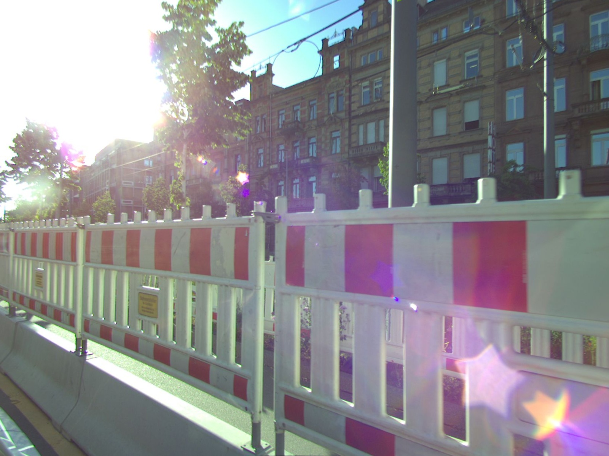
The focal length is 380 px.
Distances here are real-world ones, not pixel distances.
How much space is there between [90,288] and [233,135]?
8.05 m

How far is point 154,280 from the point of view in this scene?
6.92 m

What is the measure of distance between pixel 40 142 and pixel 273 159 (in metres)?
28.9

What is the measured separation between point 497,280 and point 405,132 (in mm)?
1983

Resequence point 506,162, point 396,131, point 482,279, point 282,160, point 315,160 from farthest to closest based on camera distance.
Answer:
point 282,160, point 315,160, point 506,162, point 396,131, point 482,279

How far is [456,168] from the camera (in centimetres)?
2851

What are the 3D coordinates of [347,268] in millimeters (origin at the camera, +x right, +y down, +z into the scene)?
(1645, 1509, 14673)

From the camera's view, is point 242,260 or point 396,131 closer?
point 396,131

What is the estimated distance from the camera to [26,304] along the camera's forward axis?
8042mm

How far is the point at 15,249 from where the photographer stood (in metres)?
4.55

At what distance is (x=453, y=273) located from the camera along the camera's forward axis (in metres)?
11.9

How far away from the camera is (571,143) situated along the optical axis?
24040mm

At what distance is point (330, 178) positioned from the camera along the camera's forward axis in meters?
30.4

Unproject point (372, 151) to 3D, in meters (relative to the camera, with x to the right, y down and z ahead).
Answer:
(5.64, -6.25, 31.88)

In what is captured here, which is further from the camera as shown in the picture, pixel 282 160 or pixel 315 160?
pixel 282 160

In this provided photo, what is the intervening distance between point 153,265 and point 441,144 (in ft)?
88.6

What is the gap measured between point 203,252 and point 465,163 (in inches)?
1049

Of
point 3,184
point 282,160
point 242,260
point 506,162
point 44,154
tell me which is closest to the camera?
point 44,154

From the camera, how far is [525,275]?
12831 mm

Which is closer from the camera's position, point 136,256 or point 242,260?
point 242,260

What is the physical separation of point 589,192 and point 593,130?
3.66m

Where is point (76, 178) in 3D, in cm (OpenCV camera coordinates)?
(-894, -189, 1468)

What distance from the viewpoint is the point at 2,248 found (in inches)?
186
